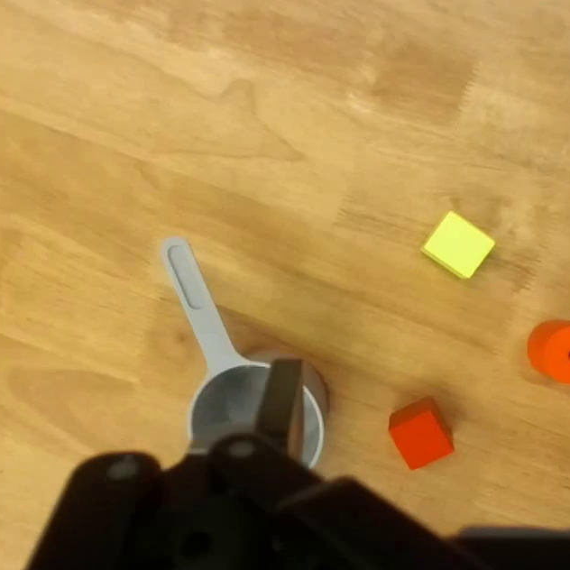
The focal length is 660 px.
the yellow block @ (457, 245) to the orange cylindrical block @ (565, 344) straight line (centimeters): 8.7
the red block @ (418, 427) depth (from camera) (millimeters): 427
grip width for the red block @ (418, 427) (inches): 1.4
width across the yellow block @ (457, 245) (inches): 1.4
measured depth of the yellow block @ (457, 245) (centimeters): 40.3
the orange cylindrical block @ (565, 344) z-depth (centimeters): 39.4
